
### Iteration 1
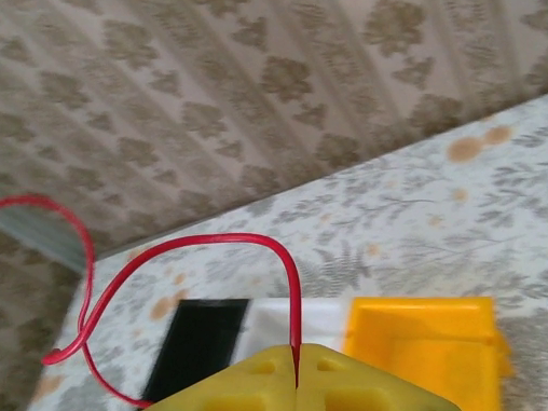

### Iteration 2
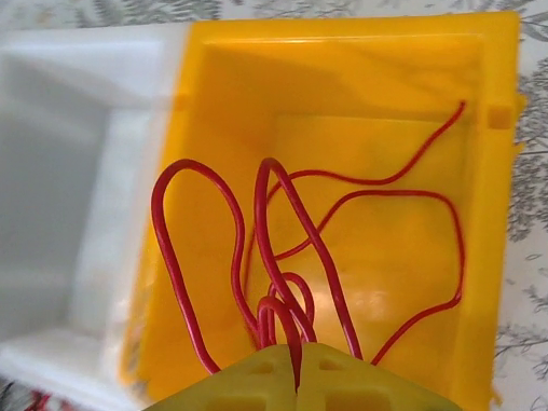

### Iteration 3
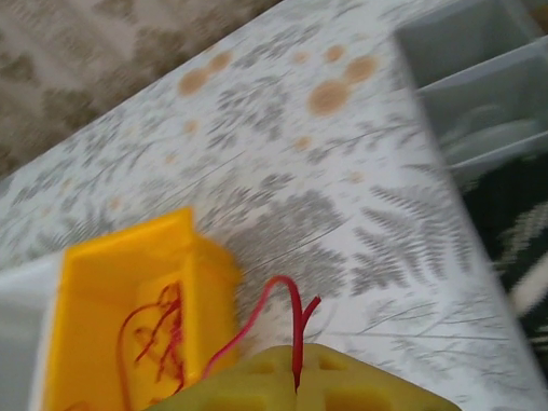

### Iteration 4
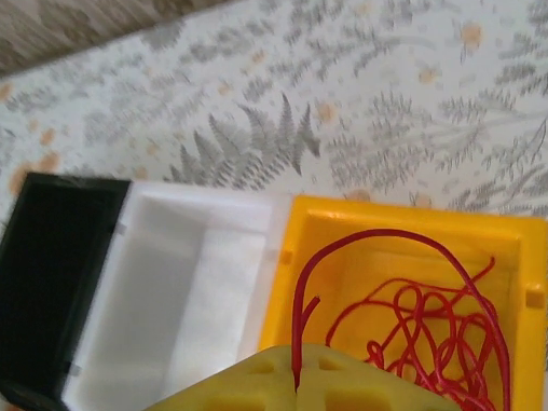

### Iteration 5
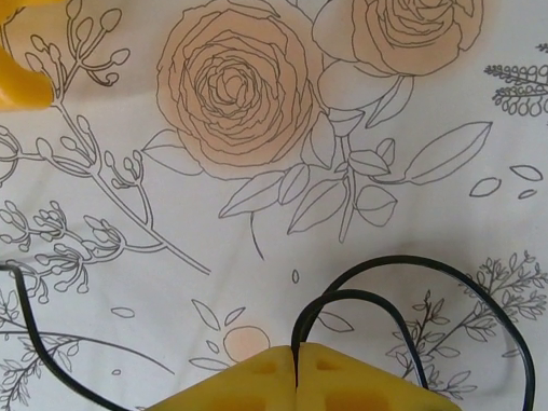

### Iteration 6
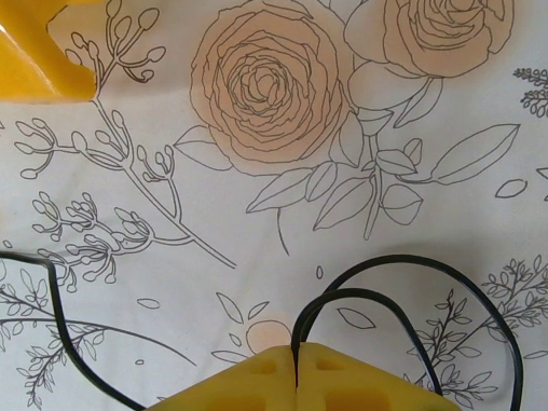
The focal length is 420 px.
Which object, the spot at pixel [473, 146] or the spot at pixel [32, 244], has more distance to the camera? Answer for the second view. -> the spot at pixel [32, 244]
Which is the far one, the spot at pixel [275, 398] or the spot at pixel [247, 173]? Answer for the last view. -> the spot at pixel [247, 173]
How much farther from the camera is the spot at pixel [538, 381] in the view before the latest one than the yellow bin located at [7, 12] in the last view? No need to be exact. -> 0.03 m
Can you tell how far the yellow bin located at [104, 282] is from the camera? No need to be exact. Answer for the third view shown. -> 0.35 m
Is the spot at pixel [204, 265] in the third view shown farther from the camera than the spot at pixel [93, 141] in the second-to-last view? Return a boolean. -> true
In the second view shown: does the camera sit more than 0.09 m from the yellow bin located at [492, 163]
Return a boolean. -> true
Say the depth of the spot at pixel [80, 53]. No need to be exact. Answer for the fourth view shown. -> 0.56 m
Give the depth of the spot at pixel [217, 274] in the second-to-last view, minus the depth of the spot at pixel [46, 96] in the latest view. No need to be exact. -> 0.03 m
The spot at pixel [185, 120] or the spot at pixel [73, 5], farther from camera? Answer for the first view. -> the spot at pixel [185, 120]
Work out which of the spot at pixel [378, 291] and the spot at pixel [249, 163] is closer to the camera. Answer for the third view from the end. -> the spot at pixel [378, 291]
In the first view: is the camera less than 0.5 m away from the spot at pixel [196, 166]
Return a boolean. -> false
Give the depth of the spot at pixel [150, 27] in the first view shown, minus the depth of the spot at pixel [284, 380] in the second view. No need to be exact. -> 0.42 m
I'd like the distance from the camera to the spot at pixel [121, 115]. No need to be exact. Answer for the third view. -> 0.53 m
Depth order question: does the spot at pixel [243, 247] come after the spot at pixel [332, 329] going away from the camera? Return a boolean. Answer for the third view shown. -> true
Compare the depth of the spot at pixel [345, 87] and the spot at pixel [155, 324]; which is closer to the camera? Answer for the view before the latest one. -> the spot at pixel [345, 87]
